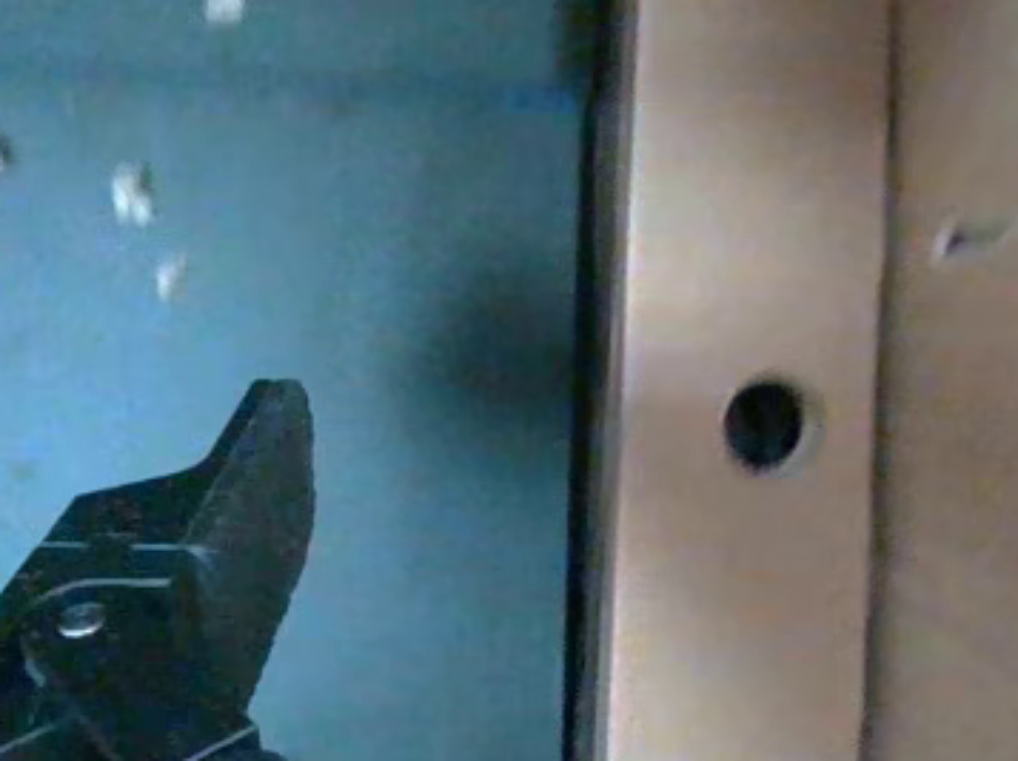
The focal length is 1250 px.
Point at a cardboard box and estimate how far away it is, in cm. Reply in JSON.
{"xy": [731, 414], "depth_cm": 21.7}
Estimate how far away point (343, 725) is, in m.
0.243
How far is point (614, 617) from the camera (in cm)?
21.5
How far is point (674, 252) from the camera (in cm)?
21.0
